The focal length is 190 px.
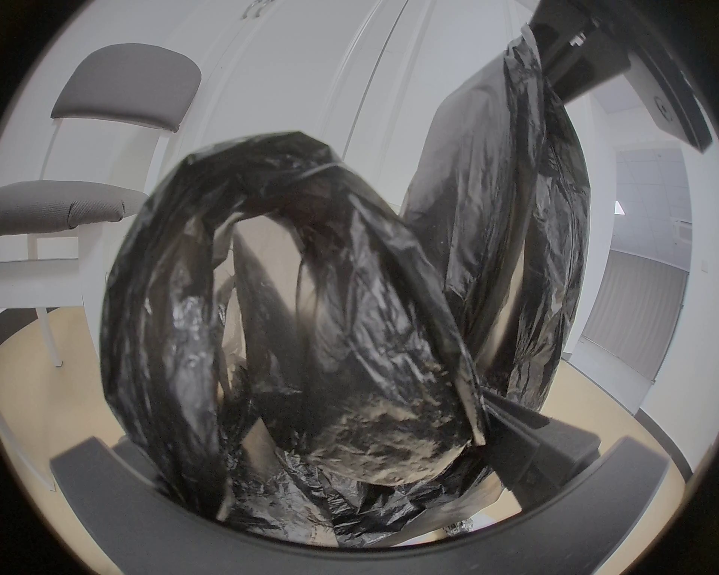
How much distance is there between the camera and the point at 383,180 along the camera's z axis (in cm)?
36.1

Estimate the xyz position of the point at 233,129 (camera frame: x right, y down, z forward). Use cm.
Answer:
(-27.5, -34.5, 30.0)

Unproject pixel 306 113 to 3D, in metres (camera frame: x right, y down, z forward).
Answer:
(-0.109, -0.363, 0.310)

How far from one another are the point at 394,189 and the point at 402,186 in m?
0.017

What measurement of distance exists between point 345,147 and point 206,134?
0.328m

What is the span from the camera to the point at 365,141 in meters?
0.340

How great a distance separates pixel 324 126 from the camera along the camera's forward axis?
1.058 ft

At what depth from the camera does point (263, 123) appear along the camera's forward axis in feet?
1.001

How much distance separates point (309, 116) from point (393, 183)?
0.753 feet

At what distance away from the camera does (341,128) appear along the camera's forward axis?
32.9 centimetres

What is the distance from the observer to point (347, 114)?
0.319m

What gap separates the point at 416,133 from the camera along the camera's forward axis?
1.088 ft

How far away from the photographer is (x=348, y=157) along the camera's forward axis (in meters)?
0.346

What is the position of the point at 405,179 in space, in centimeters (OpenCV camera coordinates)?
(9.3, -22.2, 35.8)

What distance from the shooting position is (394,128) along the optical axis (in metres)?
0.333
